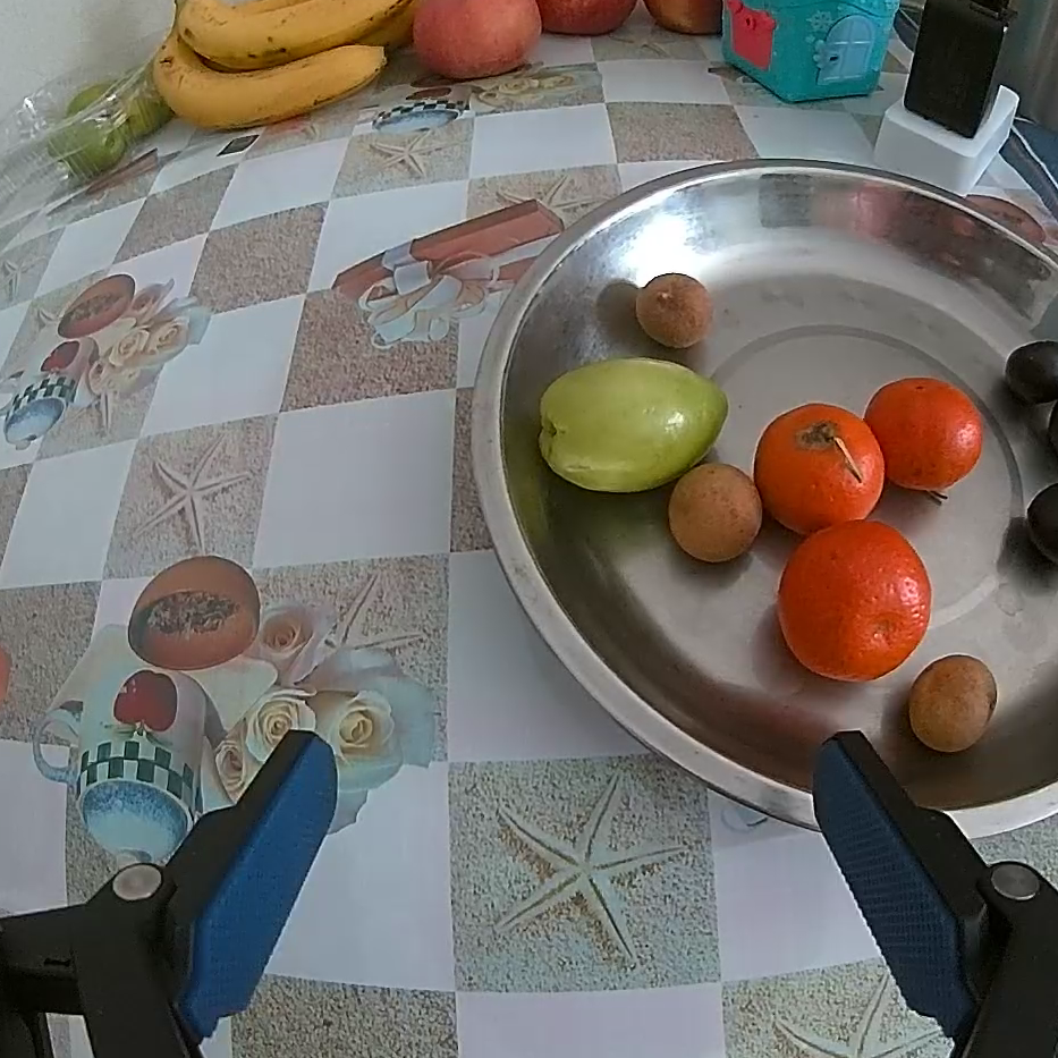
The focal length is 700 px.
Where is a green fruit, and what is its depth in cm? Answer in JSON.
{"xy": [619, 422], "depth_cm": 18.1}
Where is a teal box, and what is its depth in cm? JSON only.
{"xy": [809, 7], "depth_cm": 24.4}
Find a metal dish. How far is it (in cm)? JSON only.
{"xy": [846, 284], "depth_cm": 23.6}
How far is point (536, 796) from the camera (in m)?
0.17
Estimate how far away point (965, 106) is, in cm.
22.6
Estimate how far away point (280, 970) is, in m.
0.15
